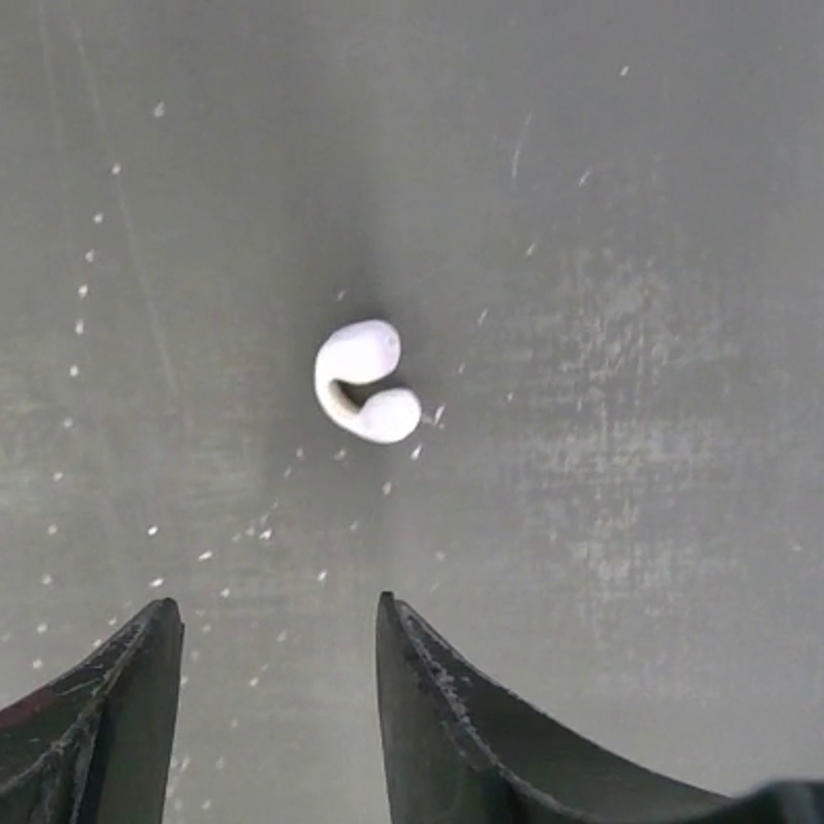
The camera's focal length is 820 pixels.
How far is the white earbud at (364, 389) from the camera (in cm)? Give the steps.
Physical span ≈ 2.7 cm
Opposite edges: (345, 326), (382, 443)
Apparent span = √((382 - 345)² + (443 - 326)²) = 123 px
Distance from the camera = focal length × physical span / apparent span = 820 × 2.7 / 123 = 18.0 cm
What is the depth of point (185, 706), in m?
0.229
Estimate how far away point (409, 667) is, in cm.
10.9
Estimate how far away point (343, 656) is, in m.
0.217
